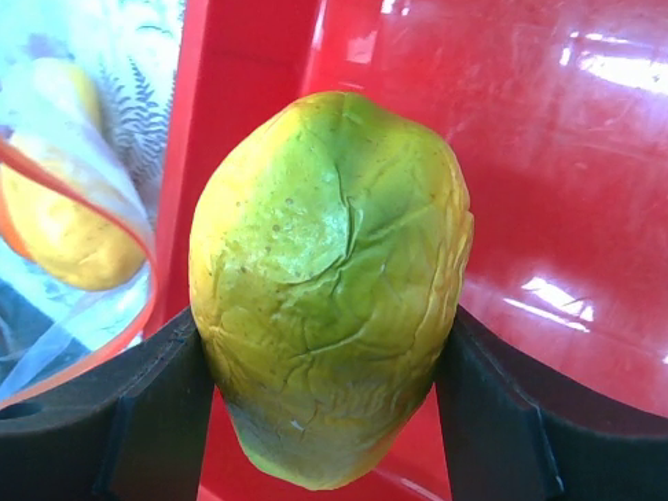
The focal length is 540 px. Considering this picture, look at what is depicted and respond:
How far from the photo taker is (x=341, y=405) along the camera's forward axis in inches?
4.25

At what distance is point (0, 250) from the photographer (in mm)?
473

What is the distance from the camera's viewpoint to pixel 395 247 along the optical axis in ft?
0.320

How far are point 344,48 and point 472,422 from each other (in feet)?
0.712

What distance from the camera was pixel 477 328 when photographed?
11.7cm

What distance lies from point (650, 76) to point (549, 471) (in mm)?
198

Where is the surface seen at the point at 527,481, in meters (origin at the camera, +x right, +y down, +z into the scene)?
(0.026, 0.031, 0.074)

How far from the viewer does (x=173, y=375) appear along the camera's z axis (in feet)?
0.321

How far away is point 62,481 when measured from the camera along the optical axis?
0.059 metres

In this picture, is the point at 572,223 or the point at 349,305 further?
the point at 572,223

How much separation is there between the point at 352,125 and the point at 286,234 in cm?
2.5

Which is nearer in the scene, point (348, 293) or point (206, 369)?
point (348, 293)

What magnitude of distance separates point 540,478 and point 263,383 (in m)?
0.056

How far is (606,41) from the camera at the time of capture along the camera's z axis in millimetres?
215

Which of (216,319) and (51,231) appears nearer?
(216,319)

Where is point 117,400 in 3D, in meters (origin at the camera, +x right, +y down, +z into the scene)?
(-0.032, 0.022, 0.079)

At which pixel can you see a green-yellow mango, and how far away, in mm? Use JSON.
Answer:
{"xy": [330, 283], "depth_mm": 96}

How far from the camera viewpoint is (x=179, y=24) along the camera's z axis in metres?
0.330
